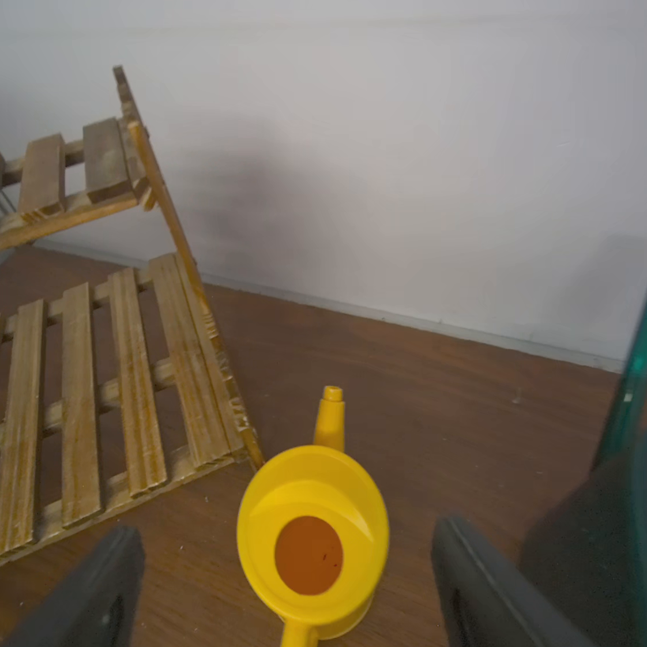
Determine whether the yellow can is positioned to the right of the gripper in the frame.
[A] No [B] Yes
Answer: [B]
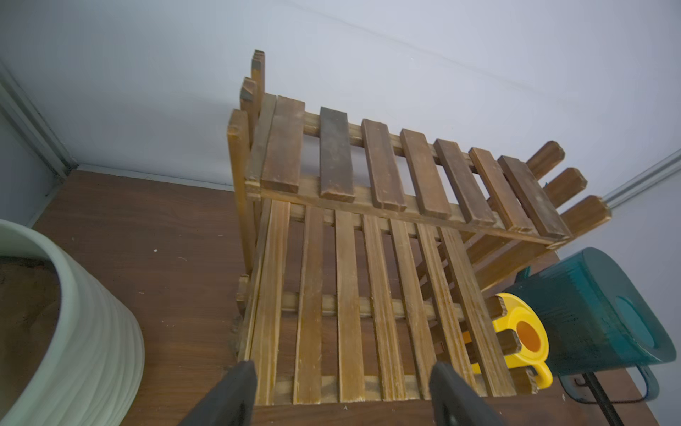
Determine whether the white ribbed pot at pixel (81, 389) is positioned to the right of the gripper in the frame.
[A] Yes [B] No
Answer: [B]
